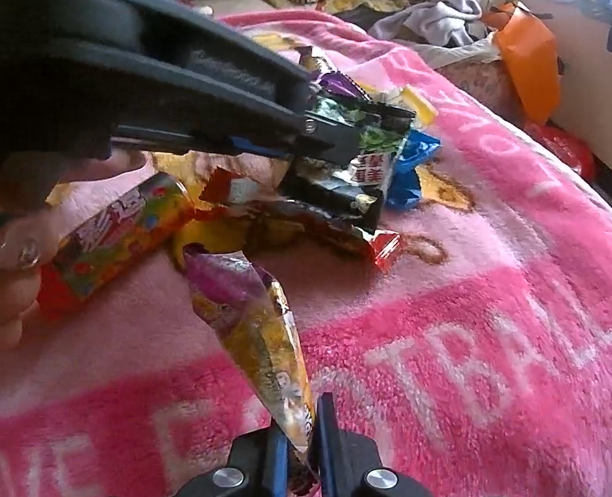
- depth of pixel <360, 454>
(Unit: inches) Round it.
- 3 in
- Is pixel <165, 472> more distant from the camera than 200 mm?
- no
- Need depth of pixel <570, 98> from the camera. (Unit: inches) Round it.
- 47 in
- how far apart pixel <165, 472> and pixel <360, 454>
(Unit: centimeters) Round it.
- 8 cm
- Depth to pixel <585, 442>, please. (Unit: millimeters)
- 118 mm
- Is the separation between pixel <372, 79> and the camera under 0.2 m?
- no
